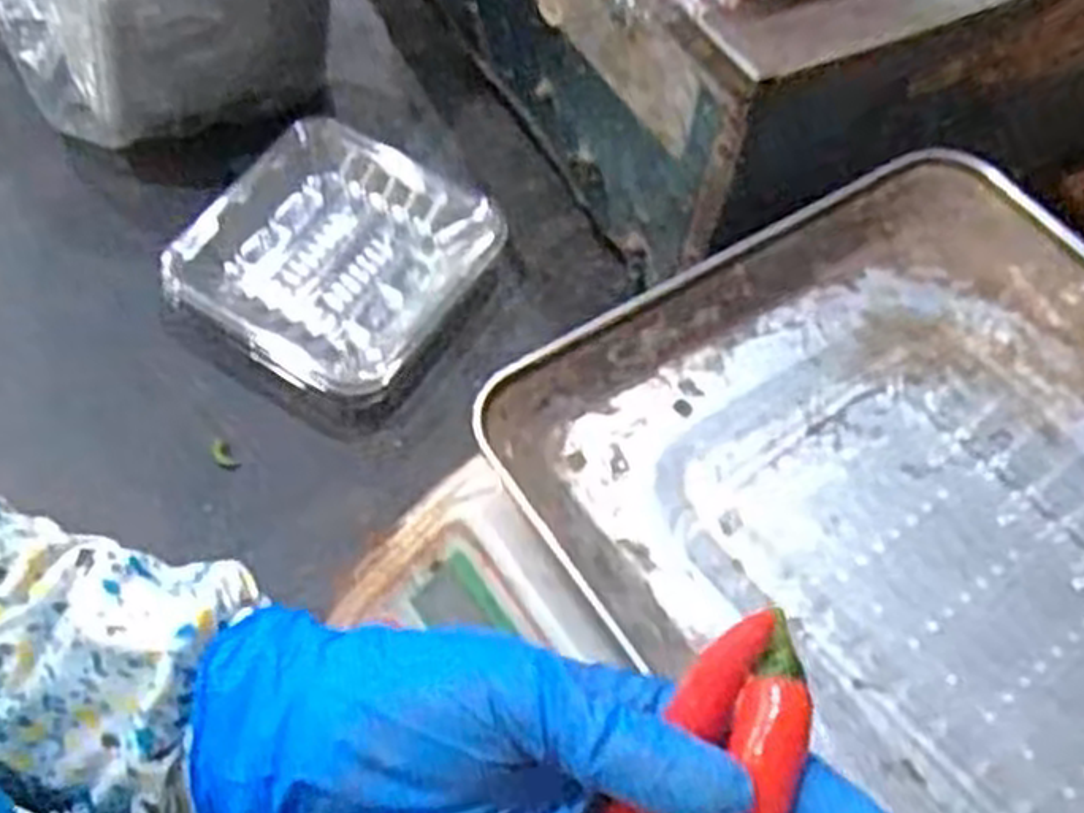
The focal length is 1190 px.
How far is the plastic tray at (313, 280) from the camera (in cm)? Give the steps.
Edges: (233, 183), (440, 334)
True size: about 13.3 cm
Size in pixels = sqrt((440 - 233)^2 + (334 - 183)^2) = 256 px
Distance = focal length * true size / size in pixels = 1190 * 13.3 / 256 = 61.8 cm
